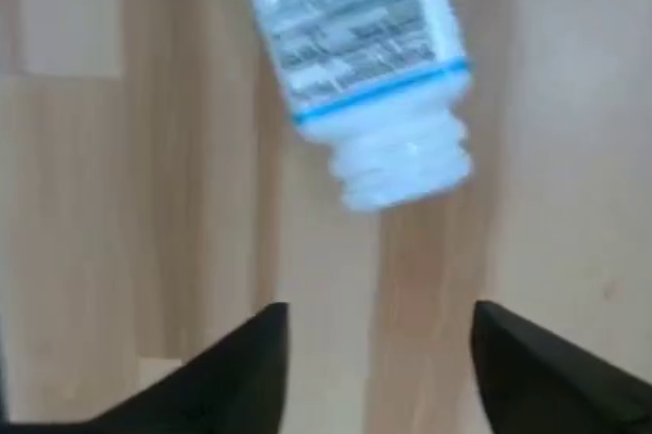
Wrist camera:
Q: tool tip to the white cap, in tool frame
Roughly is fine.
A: Right 1 cm, up 3 cm and forward 3 cm.
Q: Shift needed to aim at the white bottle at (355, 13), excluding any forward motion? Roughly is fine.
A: Left 1 cm and up 6 cm.
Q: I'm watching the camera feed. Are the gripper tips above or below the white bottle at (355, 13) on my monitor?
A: Below.
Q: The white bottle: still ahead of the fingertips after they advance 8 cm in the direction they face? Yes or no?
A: No.
